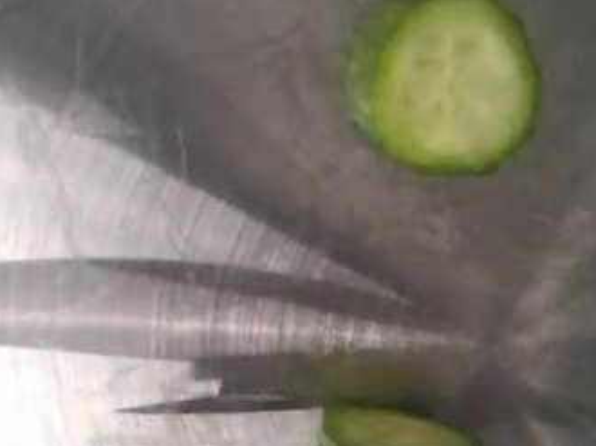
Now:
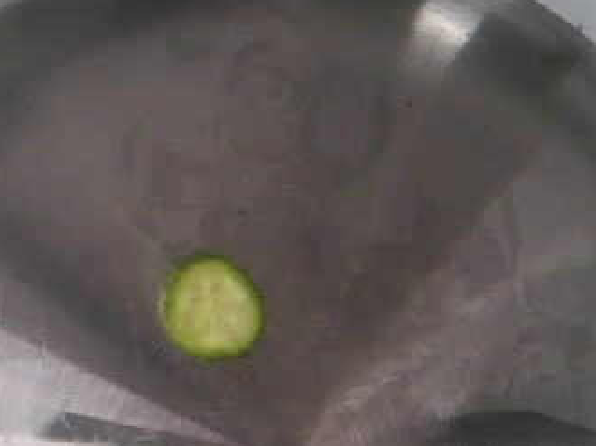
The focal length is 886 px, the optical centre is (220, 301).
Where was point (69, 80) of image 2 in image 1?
out of view
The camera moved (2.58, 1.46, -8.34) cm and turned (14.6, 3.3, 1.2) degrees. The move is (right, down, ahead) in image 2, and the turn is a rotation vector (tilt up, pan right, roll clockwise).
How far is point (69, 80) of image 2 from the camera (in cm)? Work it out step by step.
Same point in image 1: out of view, so can't triangulate
Estimated depth ~ 21.2 cm
